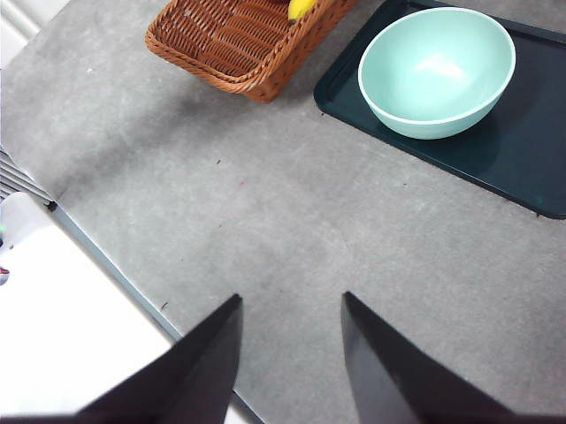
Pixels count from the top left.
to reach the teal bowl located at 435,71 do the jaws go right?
Yep
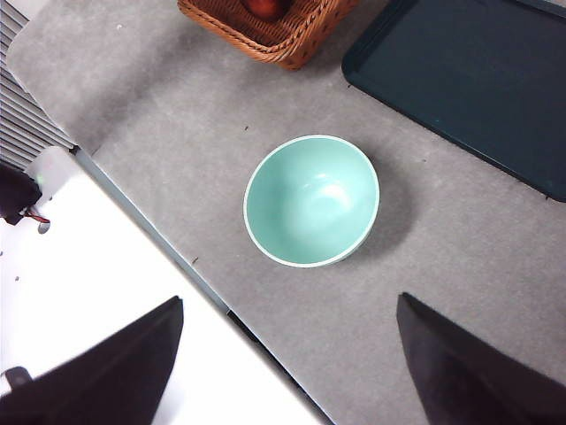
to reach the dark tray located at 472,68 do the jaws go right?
Yep
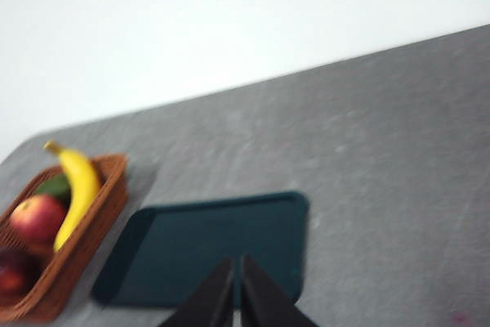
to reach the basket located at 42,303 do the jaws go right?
Nope
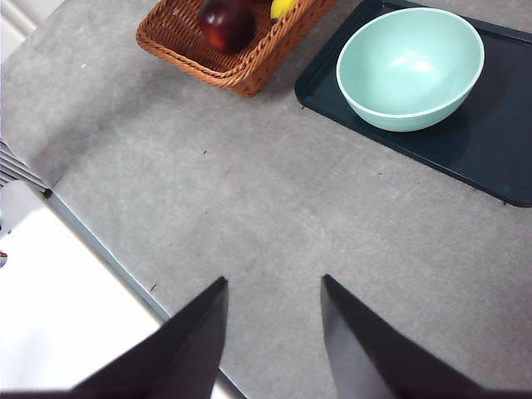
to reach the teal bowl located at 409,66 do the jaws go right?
Yep
